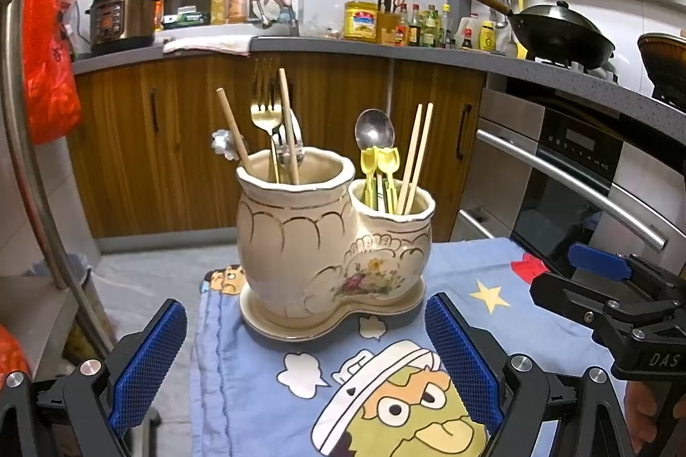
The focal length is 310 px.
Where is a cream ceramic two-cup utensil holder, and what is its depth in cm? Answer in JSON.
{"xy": [322, 258], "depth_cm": 21.2}
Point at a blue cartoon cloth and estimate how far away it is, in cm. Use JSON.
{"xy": [347, 434], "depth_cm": 18.6}
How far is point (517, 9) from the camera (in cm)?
84.6
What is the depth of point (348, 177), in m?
0.21
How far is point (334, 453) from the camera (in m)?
0.17
